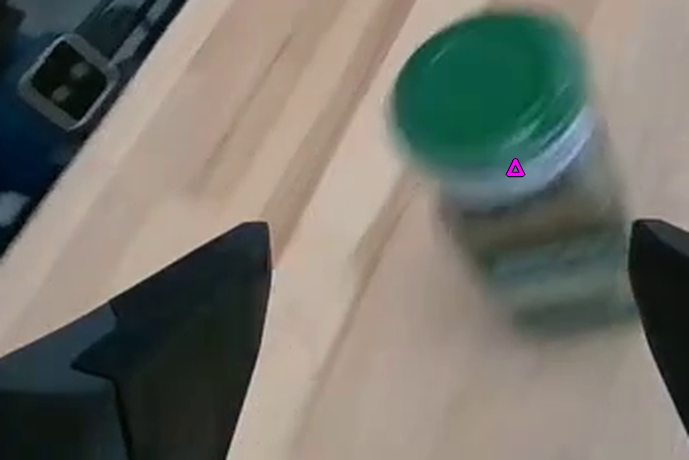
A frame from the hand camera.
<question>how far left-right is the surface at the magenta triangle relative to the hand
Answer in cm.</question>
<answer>1.5 centimetres right</answer>
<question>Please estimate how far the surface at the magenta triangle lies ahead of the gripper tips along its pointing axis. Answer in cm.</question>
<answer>2.3 centimetres</answer>
